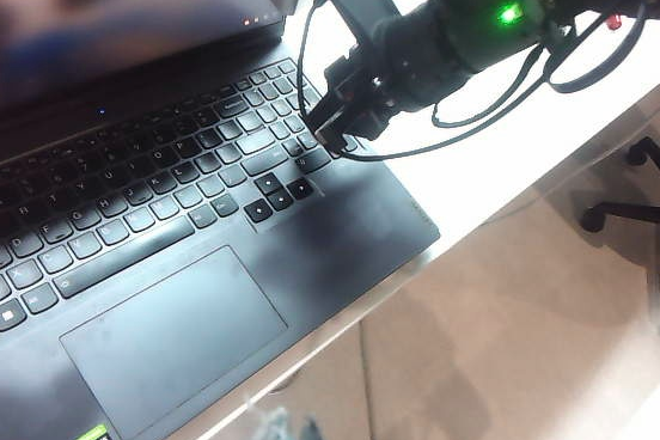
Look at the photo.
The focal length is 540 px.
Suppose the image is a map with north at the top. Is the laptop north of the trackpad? yes
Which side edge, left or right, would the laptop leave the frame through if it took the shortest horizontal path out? left
